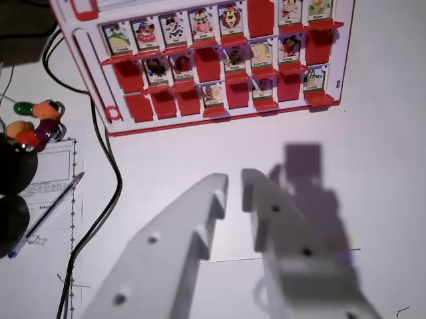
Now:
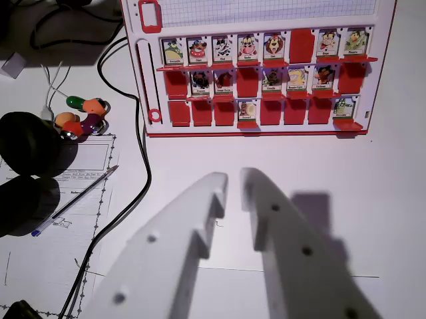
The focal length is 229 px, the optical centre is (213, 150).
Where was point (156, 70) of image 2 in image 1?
[103, 62]
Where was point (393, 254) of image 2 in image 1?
[372, 223]
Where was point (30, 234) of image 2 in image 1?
[6, 256]
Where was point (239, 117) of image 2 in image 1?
[206, 103]
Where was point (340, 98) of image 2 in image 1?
[309, 70]
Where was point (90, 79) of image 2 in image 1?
[38, 78]
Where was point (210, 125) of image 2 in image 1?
[175, 116]
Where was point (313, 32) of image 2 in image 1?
[271, 0]
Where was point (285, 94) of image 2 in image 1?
[250, 73]
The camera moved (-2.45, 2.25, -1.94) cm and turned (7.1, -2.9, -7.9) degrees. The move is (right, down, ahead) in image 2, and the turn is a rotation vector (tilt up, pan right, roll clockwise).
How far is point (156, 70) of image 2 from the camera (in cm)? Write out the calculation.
In image 1: (103, 62)
Lens distortion: small
Without the rotation = (103, 62) rotated by (-7.1, 2.9, 7.9) degrees = (131, 82)
Shift in x = 131 − 156 = -25 px
Pixels from centre = 131 − 213 = -82 px
Depth = (focal length × move right − pixels from centre × move ahead) ÷ shift = (229 × (-2.45) − (-82) × (-1.94)) ÷ (-25) = (-561.05 − 159.08) ÷ (-25) = -720.13 ÷ (-25) = 28.8 cm
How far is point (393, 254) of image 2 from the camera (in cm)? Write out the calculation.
In image 1: (372, 223)
Lens distortion: small
Without the rotation = (372, 223) rotated by (-7.1, 2.9, 7.9) degrees = (385, 284)
Shift in y = 284 − 254 = 30 px
Pixels from centre = 284 − 150 = 134 px
Depth = (focal length × move down − pixels from centre × move ahead) ÷ shift = (229 × 2.25 − 134 × (-1.94)) ÷ 30 = (515.25 − (-259.96)) ÷ 30 = 775.21 ÷ 30 = 25.8 cm
